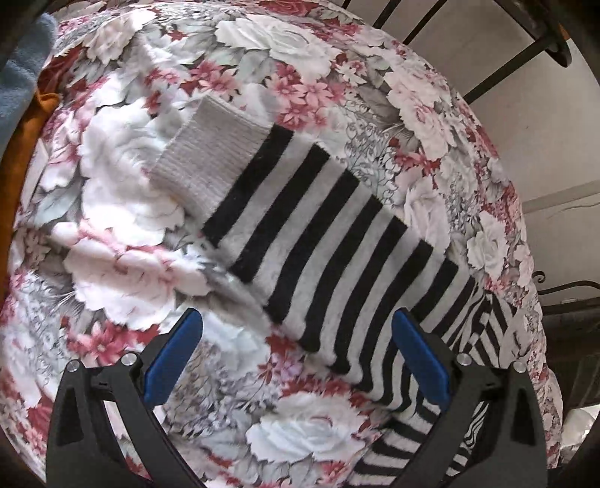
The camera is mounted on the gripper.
1. Estimate how far the floral bedspread near (x=293, y=83) lies from the small black-and-white striped sweater near (x=330, y=255) in the physical scene. Use cm.
10.3 centimetres
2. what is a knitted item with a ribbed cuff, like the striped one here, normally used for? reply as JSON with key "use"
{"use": "worn as clothing"}
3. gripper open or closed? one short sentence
The gripper is open.
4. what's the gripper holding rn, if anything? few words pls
Nothing held
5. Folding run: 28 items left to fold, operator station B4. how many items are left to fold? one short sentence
There are 28 items left to fold.
6. So how far away from us is the point at (x=455, y=359) in this picture (cm)?
5.9 centimetres
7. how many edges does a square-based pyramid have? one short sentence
A square-based pyramid has 8 edges.
